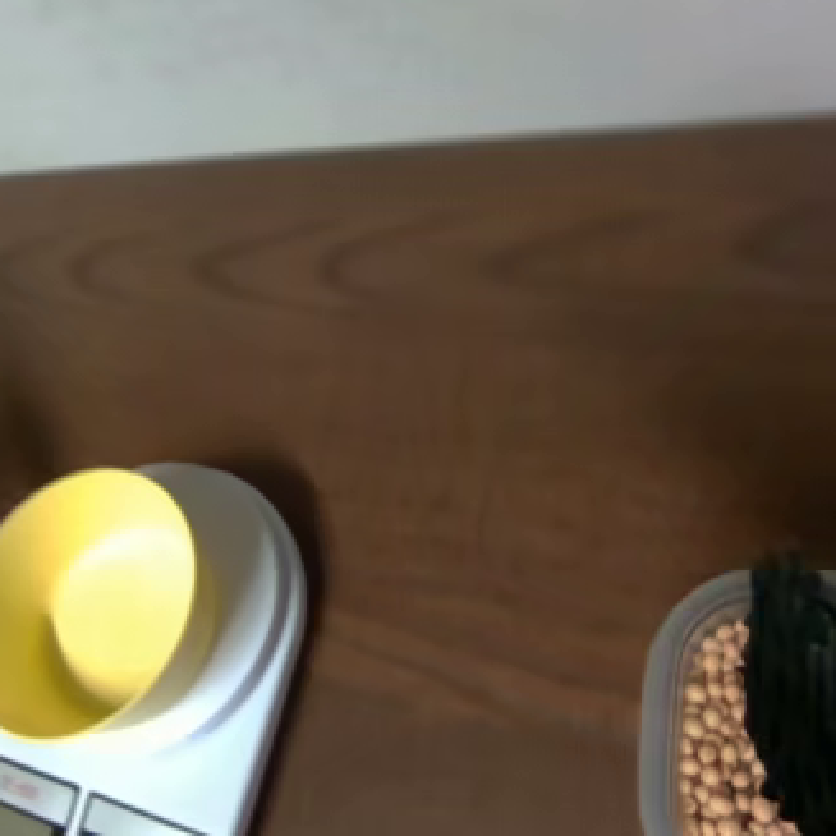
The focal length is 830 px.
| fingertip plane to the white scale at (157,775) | 18.5 cm. |
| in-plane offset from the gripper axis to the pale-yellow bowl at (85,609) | Left by 10.8 cm and down by 19.9 cm. |
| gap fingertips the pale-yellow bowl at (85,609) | 33.3 cm. |
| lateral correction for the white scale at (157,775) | Left by 6.7 cm. |
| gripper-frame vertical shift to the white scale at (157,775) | Down by 24.3 cm. |
